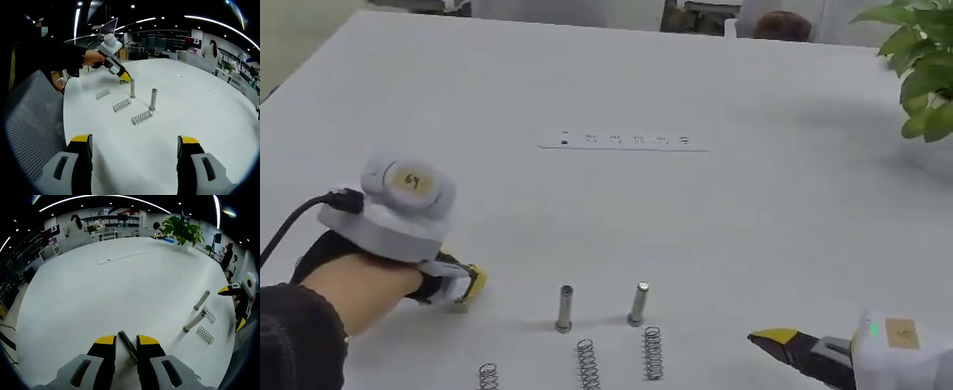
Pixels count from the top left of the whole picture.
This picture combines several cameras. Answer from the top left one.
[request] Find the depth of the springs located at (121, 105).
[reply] 238 mm.
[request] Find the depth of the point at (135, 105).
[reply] 236 mm.
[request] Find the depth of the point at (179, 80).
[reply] 393 mm.
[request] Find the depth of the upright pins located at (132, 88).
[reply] 249 mm.
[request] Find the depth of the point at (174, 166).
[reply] 100 mm.
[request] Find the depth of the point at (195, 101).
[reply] 242 mm.
